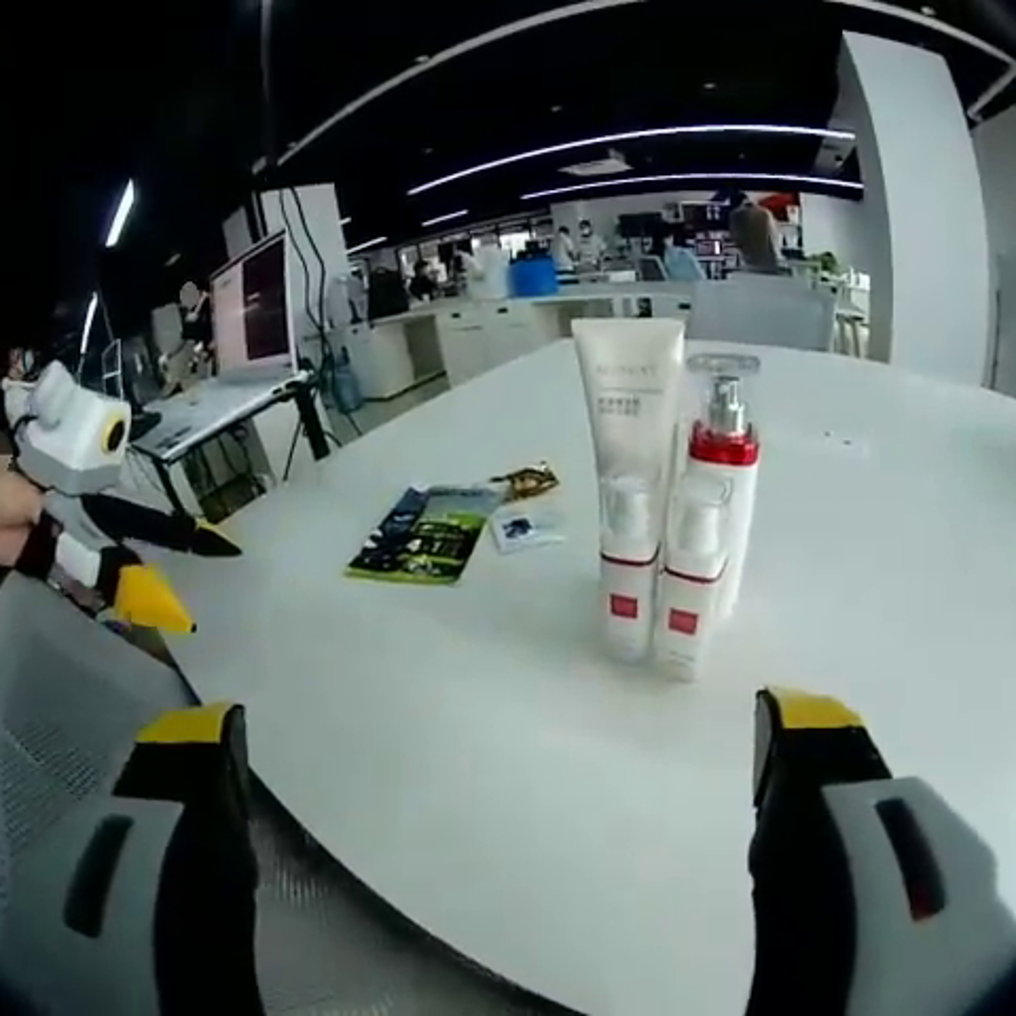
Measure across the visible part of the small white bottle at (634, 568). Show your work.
Actual size ≈ 2.7 cm
Edge pixels: (601, 569), (654, 568)
Apparent size = √((654 − 601)² + (569 − 568)²) = 53 px
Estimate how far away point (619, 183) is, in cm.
401.4
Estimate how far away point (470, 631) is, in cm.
29.7
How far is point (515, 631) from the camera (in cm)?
29.0
